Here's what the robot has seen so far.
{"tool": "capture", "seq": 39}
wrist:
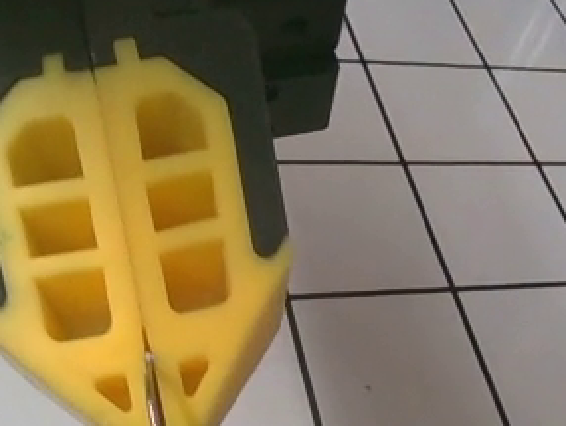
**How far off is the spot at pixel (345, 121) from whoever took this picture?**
0.522 metres.

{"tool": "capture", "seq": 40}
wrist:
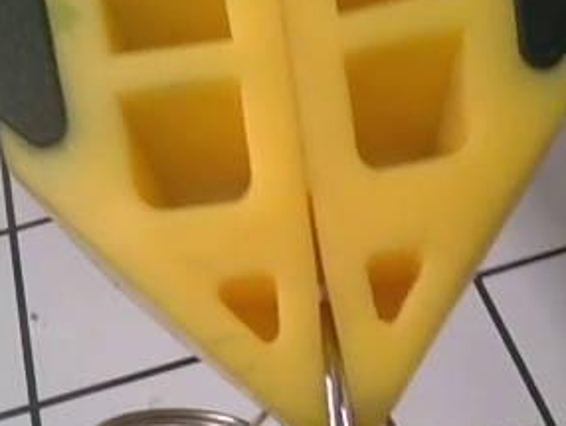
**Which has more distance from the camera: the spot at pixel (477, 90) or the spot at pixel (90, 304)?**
The spot at pixel (90, 304).

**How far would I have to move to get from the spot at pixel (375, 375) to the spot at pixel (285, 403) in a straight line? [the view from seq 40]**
0.008 metres.

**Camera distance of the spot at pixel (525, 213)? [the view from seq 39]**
0.501 metres.

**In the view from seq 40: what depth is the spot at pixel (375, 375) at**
0.067 metres.

